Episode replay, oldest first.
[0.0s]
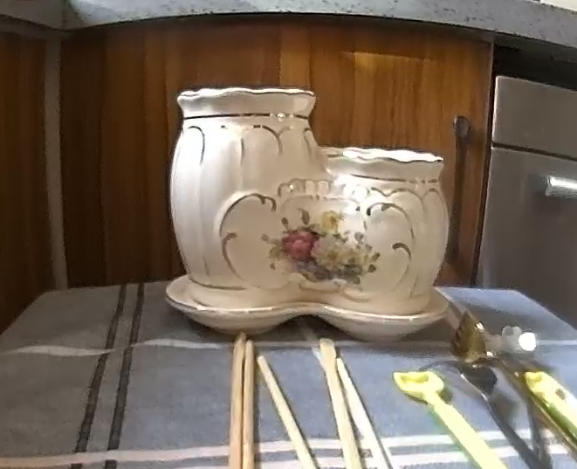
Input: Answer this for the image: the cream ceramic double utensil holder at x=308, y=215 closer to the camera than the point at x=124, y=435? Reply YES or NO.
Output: NO
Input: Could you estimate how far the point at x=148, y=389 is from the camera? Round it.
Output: 10 inches
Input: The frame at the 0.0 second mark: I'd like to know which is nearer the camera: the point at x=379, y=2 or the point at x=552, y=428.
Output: The point at x=552, y=428
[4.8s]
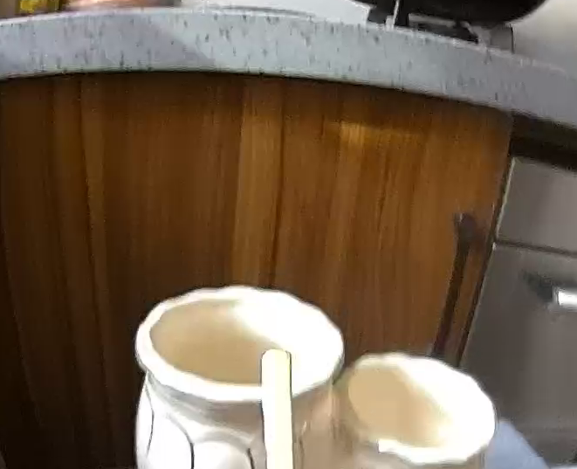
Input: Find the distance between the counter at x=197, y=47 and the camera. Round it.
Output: 14 inches
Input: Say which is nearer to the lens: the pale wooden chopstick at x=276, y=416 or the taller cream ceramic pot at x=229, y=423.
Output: The pale wooden chopstick
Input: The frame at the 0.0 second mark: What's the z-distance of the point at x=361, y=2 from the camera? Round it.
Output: 19 inches
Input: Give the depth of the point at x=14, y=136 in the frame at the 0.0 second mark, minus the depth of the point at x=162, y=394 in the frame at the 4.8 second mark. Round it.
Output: 12 inches
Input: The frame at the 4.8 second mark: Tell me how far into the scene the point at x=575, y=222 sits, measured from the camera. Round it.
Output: 17 inches
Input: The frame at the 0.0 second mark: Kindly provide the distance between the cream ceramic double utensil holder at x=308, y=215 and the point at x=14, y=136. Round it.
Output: 14 inches
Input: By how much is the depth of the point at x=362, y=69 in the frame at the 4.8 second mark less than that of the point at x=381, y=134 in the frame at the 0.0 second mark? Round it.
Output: 7 inches
